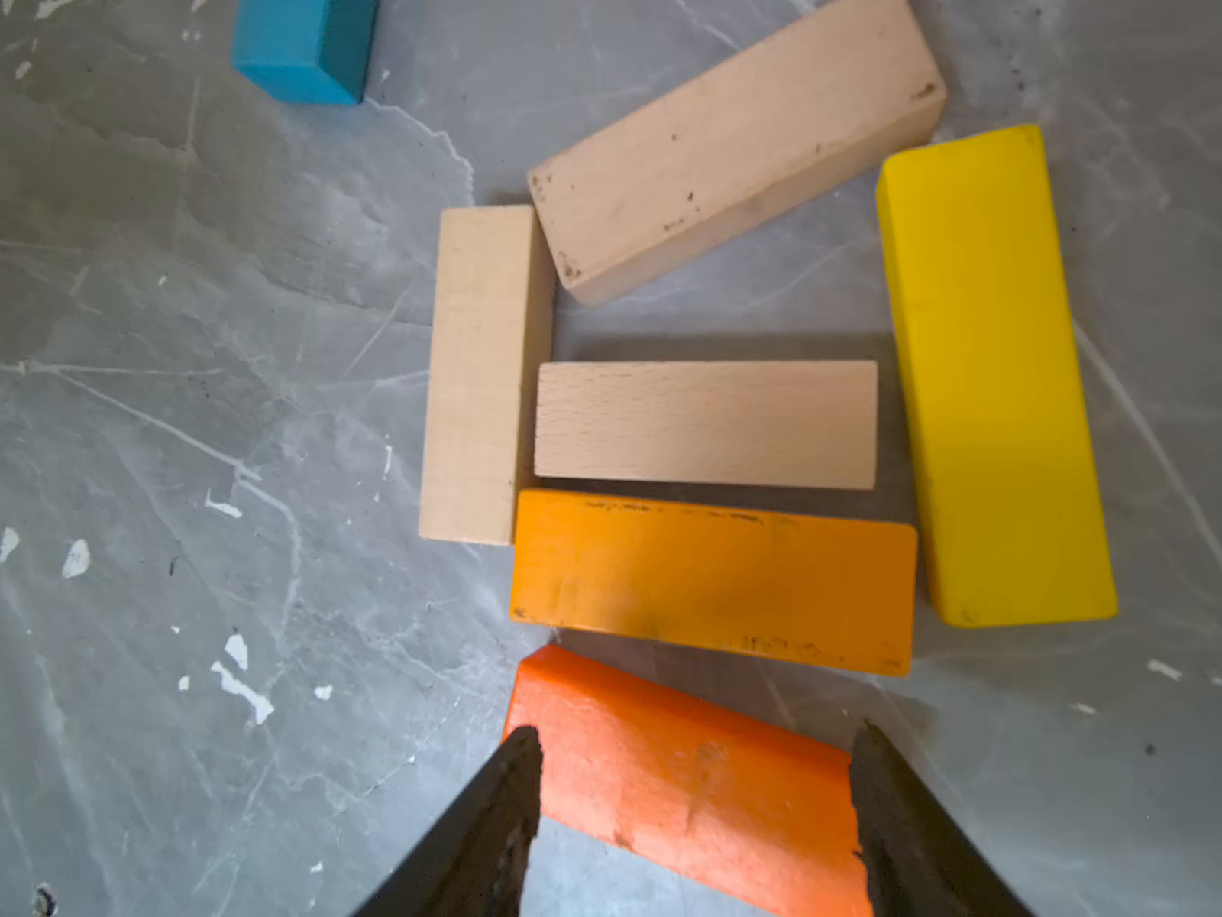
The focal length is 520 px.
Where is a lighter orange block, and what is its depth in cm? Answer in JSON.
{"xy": [715, 582], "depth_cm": 11.4}
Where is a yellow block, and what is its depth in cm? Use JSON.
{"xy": [990, 374], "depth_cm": 10.3}
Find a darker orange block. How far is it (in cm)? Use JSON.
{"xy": [690, 779], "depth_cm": 10.8}
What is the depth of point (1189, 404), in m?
0.111
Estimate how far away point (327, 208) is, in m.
0.153
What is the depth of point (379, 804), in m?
0.139
